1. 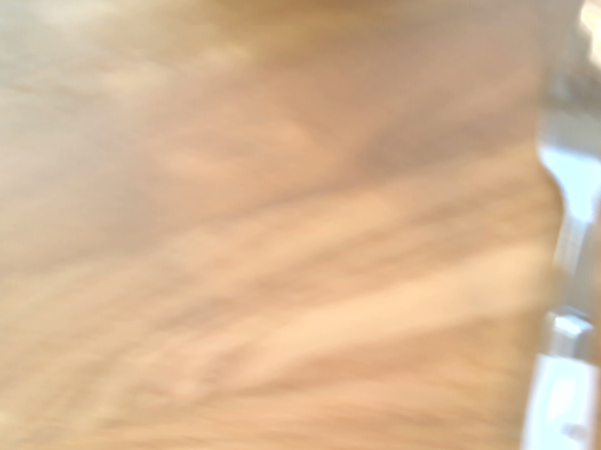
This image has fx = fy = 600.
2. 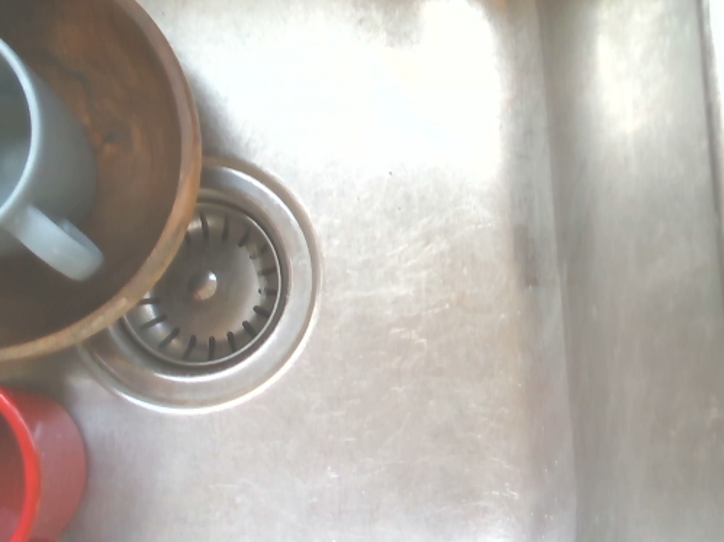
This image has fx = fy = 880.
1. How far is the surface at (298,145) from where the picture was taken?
About 14.9 inches
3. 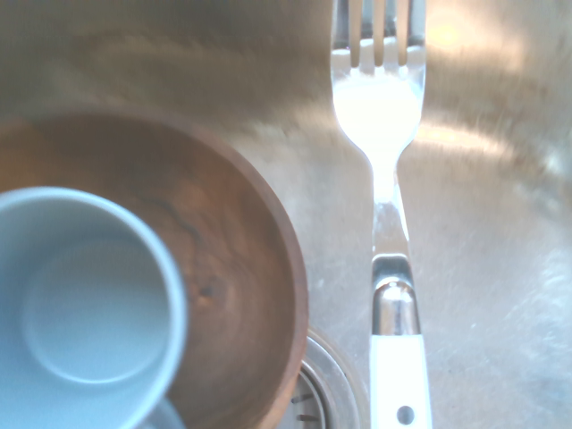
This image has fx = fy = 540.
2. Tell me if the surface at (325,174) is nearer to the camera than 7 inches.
No
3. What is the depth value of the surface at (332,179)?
About 9.9 inches
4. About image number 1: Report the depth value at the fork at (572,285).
About 7.1 inches
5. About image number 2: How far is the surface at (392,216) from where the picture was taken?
About 14.8 inches
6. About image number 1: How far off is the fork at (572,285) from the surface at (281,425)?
About 3.8 inches
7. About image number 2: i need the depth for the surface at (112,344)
About 14.9 inches
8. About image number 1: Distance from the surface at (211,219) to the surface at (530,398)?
About 4.2 inches
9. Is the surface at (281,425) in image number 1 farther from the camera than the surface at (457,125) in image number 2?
No
